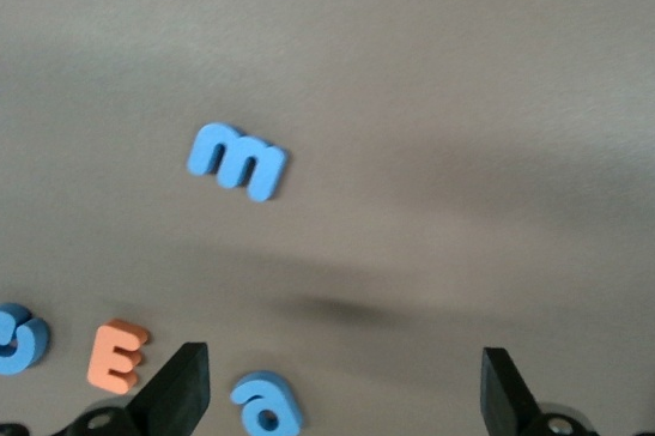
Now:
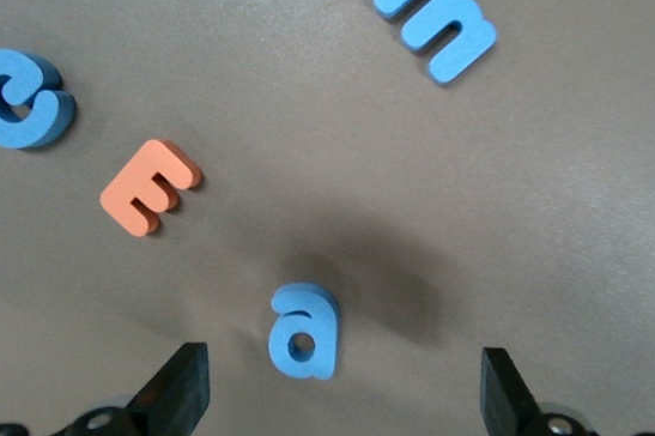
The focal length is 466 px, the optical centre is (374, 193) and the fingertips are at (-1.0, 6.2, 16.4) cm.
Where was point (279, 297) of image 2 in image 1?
[235, 393]
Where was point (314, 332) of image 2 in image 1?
[270, 407]
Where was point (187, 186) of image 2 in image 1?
[138, 345]
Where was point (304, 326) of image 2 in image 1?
[263, 405]
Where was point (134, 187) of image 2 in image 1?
[105, 362]
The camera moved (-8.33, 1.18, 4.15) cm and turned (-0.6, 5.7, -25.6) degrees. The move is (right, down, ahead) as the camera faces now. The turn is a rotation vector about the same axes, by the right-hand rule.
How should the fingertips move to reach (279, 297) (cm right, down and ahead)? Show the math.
Same point in image 1: (235, 393)
Lens distortion: small
Without the rotation = (235, 393) rotated by (0.6, -5.7, 25.6) degrees = (109, 303)
Shift in x = 109 - 279 = -170 px
Pixels from centre = 109 - 374 = -265 px
Depth = (focal length * move right - pixels from centre * move ahead) / shift = (466 * (-8.33) - (-265) * 4.15) / (-170) = (-3881.78 - (-1099.75)) / (-170) = -2782.03 / (-170) = 16.4 cm
Right of the camera = (x - centre x) * depth / focal length = (279 - 374) * 16.4 / 466 = -3.3 cm
Down from the camera = (y - centre y) * depth / focal length = (297 - 193) * 16.4 / 466 = 3.7 cm
Offset = (right, down, depth) - fingertips = (-3.3, 3.7, 16.4) - (-1.0, 6.2, 16.4) = (-2.3, -2.5, 0.0) cm
Between the fingers? no
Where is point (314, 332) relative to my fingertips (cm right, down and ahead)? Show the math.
Same point in image 1: (270, 407)
Lens distortion: small
Without the rotation = (270, 407) rotated by (0.6, -5.7, 25.6) degrees = (137, 331)
Shift in x = 137 - 314 = -177 px
Pixels from centre = 137 - 374 = -237 px
Depth = (focal length * move right - pixels from centre * move ahead) / shift = (466 * (-8.33) - (-237) * 4.15) / (-177) = (-3881.78 - (-983.55)) / (-177) = -2898.23 / (-177) = 16.4 cm
Right of the camera = (x - centre x) * depth / focal length = (314 - 374) * 16.4 / 466 = -2.1 cm
Down from the camera = (y - centre y) * depth / focal length = (332 - 193) * 16.4 / 466 = 4.9 cm
Offset = (right, down, depth) - fingertips = (-2.1, 4.9, 16.4) - (-1.0, 6.2, 16.4) = (-1.1, -1.3, 0.0) cm
Between the fingers? maybe
